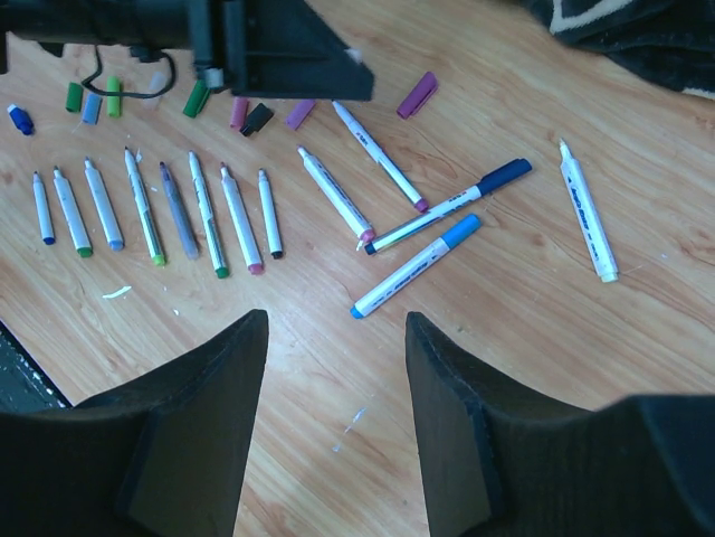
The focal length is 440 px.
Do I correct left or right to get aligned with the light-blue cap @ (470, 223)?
Right.
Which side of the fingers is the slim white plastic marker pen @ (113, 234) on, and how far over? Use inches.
Left 9.0 in.
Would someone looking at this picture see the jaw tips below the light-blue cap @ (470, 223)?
Yes.
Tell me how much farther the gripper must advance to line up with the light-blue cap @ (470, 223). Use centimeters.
15.8 cm.
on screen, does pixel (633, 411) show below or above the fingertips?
Below.
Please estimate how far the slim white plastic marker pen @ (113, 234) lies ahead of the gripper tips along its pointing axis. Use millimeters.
213 mm.
